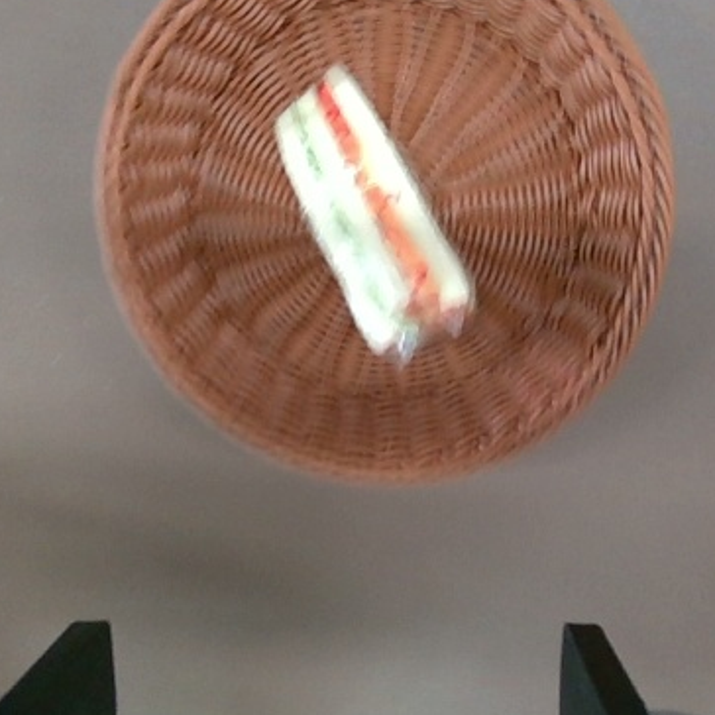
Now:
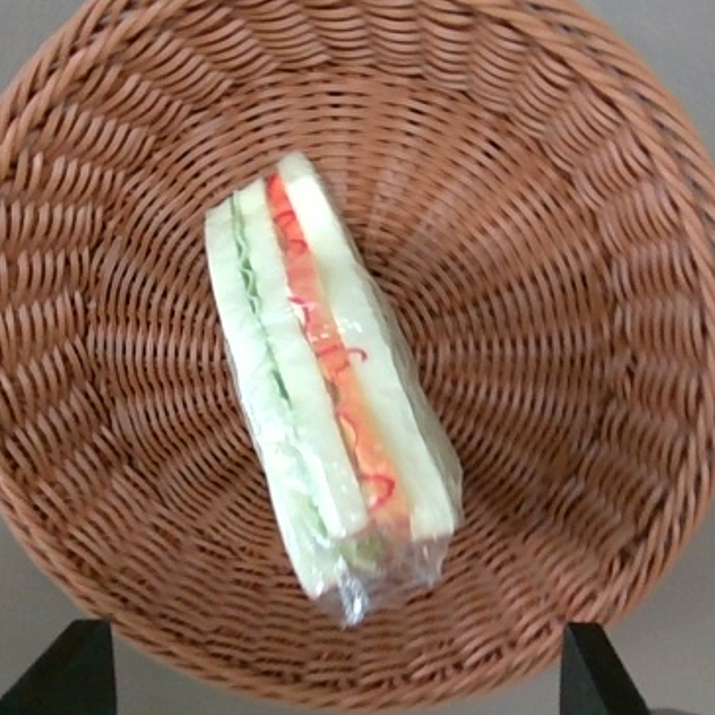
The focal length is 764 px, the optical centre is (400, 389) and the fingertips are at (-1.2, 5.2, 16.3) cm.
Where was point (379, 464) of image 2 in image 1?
[415, 262]
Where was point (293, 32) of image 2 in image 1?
out of view
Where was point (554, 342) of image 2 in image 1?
[537, 191]
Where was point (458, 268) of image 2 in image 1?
[459, 142]
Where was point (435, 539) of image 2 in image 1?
[457, 307]
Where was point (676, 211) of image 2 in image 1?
[609, 78]
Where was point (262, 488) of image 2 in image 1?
[329, 328]
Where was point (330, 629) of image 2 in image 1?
[392, 422]
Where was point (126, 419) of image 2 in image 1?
[226, 285]
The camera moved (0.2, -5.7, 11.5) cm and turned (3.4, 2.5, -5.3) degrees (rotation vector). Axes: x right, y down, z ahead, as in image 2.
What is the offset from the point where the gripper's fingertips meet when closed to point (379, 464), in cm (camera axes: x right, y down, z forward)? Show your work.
Same point in image 1: (415, 262)
Lens distortion: small
With the camera's turn undone = (415, 262) rotated by (-3.4, -2.5, 5.3) degrees = (391, 309)
Shift in y = 309 - 464 = -155 px
Pixels from centre = 309 - 389 = -80 px
Depth = (focal length · move down - pixels from centre · move ahead) / shift = (764 · (-5.7) - (-80) · 11.5) / (-155) = (-4354.8 - (-920)) / (-155) = -3434.8 / (-155) = 22.2 cm
Right of the camera = (x - centre x) · depth / focal length = (379 - 400) · 22.2 / 764 = -0.6 cm
Down from the camera = (y - centre y) · depth / focal length = (464 - 389) · 22.2 / 764 = 2.2 cm
Offset = (right, down, depth) - fingertips = (-0.6, 2.2, 22.2) - (-1.2, 5.2, 16.3) = (0.6, -3.0, 5.9) cm
Between the fingers? no
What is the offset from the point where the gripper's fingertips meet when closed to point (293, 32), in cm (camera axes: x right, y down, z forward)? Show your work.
Same point in image 1: out of view, so can't triangulate
Depth by eye ≈ 26.3 cm
Right of the camera = (x - centre x) · depth / focal length = (293 - 400) · 26.3 / 764 = -3.7 cm
Down from the camera = (y - centre y) · depth / focal length = (32 - 389) · 26.3 / 764 = -12.3 cm
Offset = (right, down, depth) - fingertips = (-3.7, -12.3, 26.3) - (-1.2, 5.2, 16.3) = (-2.5, -17.5, 10.0) cm
Between the fingers? no
